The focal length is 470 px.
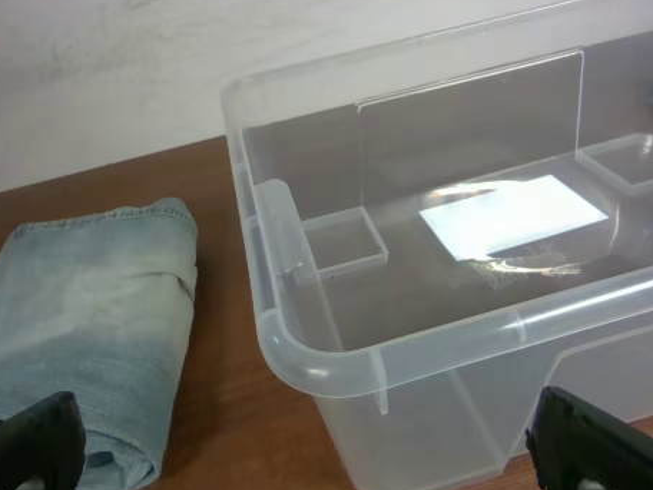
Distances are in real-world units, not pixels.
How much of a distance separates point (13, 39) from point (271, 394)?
0.487 metres

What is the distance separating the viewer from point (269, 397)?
0.939 feet

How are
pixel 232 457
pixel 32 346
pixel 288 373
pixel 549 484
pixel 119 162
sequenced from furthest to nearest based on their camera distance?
pixel 119 162
pixel 32 346
pixel 232 457
pixel 288 373
pixel 549 484

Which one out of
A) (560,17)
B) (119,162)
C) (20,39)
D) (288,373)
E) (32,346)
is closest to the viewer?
(288,373)

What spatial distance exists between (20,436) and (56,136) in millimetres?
587

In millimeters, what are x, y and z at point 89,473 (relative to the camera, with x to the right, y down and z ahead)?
(-128, 123, 243)

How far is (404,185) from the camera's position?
1.386 feet

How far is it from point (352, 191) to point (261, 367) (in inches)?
7.12

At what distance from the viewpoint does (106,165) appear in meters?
0.591

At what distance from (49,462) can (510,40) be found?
383 millimetres

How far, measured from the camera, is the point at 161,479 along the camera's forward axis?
10.01 inches

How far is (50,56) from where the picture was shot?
1.678ft

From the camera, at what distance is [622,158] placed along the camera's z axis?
432 millimetres

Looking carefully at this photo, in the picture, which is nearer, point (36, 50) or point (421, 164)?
point (421, 164)

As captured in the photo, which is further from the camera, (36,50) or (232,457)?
(36,50)

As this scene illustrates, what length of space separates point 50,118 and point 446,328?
22.78 inches

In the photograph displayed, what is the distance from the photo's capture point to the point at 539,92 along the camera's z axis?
1.281 ft

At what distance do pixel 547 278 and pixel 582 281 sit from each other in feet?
0.071

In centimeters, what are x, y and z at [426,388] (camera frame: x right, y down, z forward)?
(3.5, 5.1, 16.6)

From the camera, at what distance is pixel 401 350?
0.443ft

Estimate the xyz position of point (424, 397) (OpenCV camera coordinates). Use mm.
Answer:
(35, 55, 168)

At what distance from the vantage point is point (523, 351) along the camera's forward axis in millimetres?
162

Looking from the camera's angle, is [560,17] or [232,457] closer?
[232,457]
